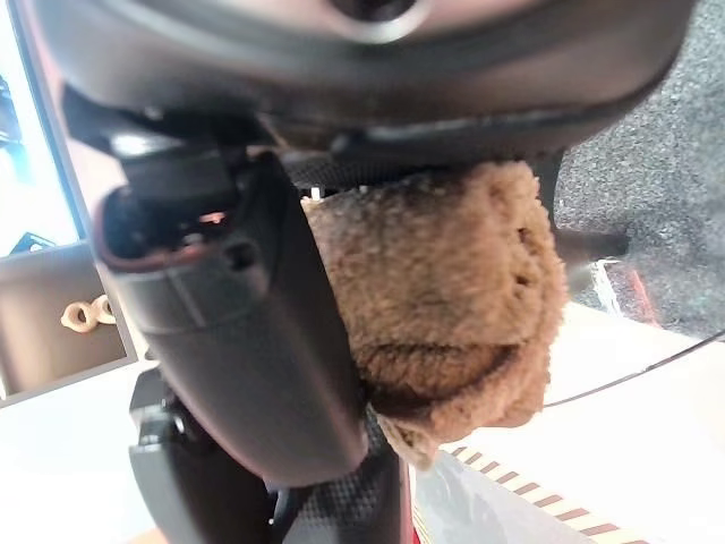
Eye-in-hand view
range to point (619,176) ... 60.3 centimetres
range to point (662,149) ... 54.3 centimetres
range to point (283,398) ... 7.2 centimetres
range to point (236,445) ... 7.6 centimetres
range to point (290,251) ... 6.2 centimetres
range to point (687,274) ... 54.1 centimetres
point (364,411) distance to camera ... 9.0 centimetres
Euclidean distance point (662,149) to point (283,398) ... 72.1 centimetres
